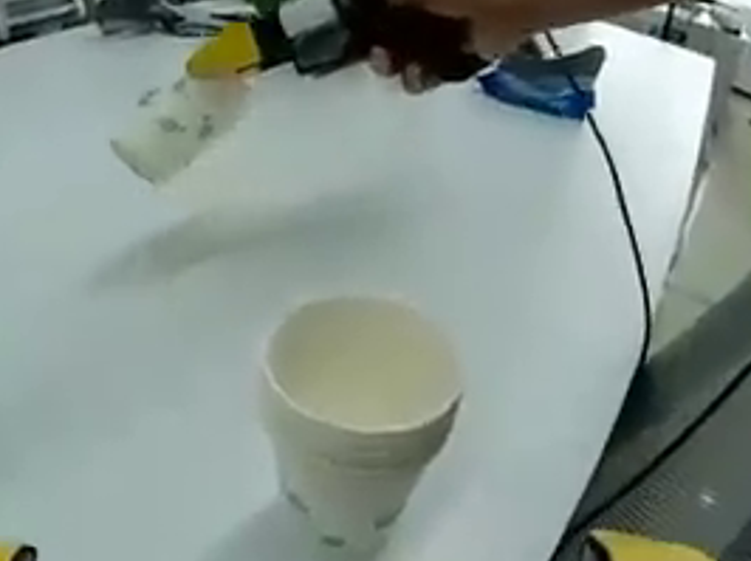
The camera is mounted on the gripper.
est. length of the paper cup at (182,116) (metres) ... 0.08
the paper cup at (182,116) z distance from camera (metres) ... 0.38
